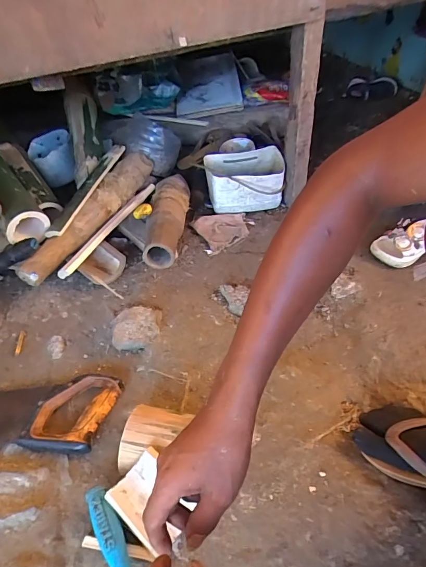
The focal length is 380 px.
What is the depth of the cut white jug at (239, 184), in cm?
97.6
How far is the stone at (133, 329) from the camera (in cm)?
72.2
